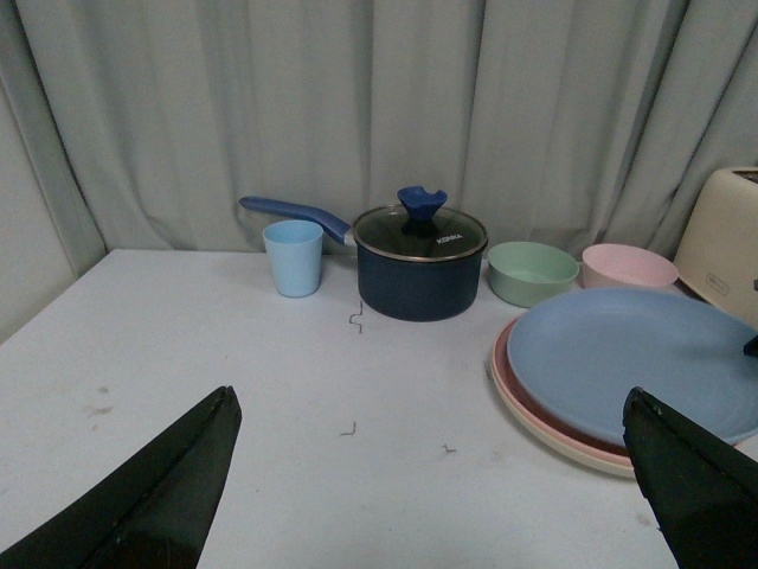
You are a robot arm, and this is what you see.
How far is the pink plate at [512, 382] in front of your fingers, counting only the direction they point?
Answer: 11 inches
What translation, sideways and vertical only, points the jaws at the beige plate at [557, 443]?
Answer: 5 inches to the right / 9 inches down
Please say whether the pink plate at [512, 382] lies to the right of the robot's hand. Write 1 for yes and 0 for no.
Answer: 1
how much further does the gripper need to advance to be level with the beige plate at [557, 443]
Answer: 8 inches
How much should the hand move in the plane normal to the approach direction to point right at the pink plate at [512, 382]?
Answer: 5 inches to the right / 9 inches down
